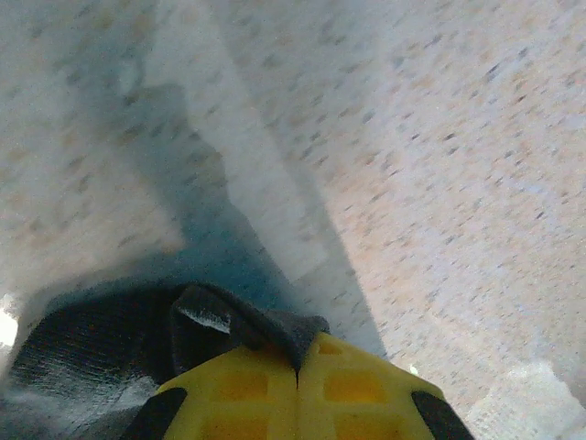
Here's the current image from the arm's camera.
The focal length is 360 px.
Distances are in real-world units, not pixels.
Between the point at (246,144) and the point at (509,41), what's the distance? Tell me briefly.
~4.0 inches

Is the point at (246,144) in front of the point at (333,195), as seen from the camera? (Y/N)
Y.

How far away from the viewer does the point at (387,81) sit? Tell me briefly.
I'd estimate 4.2 inches.

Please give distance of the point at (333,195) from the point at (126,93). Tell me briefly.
Estimated: 2.6 inches.

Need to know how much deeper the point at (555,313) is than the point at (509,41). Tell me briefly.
My estimate is 6.2 inches.

